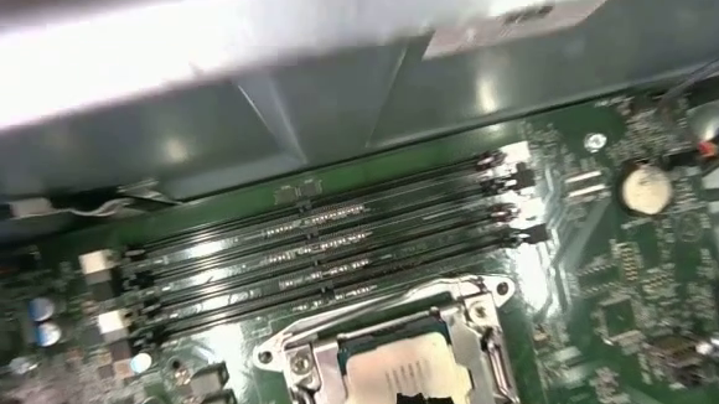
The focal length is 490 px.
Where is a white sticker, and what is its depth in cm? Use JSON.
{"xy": [543, 19], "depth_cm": 8.0}
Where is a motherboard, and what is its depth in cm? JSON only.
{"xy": [522, 268], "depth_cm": 19.6}
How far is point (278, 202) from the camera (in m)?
0.183
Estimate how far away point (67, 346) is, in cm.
17.7
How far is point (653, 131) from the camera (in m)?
0.202
